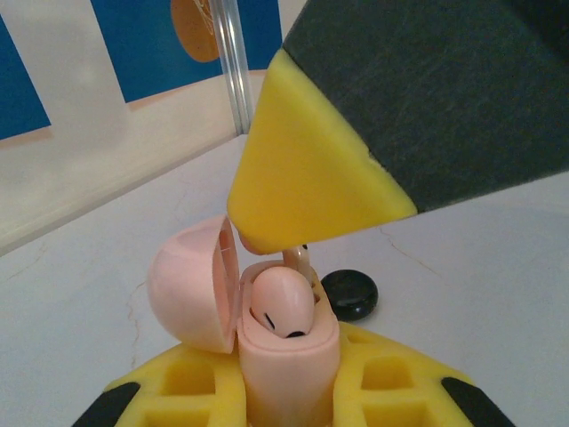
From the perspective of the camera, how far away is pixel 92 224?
48.4cm

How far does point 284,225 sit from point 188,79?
69.7 centimetres

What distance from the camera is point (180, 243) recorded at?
7.0 centimetres

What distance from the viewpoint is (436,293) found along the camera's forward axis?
0.29 meters

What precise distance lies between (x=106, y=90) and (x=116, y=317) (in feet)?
1.31

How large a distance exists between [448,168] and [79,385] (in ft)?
0.99

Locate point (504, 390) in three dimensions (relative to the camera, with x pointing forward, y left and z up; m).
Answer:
(0.212, -0.134, -0.108)

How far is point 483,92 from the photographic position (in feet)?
0.15

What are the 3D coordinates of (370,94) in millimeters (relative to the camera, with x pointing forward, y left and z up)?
(52, -13, 18)

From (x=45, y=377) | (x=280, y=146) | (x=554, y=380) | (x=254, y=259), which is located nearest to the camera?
(x=280, y=146)

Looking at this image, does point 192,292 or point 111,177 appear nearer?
point 192,292

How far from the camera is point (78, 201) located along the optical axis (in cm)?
53.9

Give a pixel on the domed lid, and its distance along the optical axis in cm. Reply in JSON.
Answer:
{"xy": [191, 285], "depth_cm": 6.2}

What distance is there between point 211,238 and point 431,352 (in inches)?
8.88

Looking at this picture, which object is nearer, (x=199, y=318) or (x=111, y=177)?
(x=199, y=318)

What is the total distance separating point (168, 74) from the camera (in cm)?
64.3

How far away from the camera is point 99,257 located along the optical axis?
0.41 m

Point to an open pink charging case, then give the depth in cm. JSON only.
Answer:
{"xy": [293, 351], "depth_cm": 6.0}

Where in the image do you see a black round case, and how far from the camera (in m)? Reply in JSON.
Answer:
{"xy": [349, 294], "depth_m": 0.275}

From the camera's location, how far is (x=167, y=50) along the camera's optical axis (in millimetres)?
634
